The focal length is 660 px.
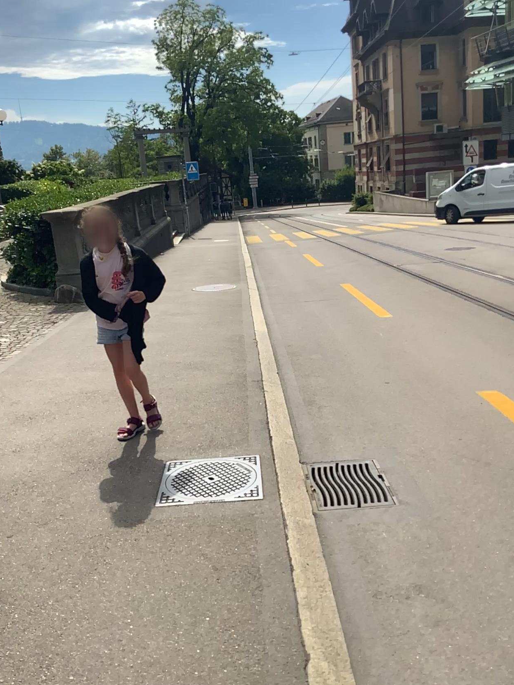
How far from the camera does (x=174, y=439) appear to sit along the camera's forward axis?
4.01 meters

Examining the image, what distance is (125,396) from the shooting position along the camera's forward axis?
3.91 meters

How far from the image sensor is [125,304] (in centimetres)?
379

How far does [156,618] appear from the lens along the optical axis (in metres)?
2.28

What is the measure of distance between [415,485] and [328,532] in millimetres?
631

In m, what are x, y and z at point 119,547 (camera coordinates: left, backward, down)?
(0.57, -2.75, 0.85)

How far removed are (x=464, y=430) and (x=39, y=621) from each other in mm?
2645

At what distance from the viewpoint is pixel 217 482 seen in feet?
10.9

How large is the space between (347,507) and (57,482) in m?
1.49

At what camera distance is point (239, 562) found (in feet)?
8.55

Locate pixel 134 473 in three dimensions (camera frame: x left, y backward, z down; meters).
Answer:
(0.64, -3.44, 0.68)

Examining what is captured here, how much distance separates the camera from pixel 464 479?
10.9ft

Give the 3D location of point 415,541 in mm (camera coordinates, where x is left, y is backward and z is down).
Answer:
(-671, -2807, 843)

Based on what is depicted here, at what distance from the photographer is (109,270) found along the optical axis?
147 inches

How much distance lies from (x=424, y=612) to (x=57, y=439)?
2504 millimetres

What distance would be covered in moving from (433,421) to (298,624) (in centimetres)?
218

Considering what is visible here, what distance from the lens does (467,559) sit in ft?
8.68
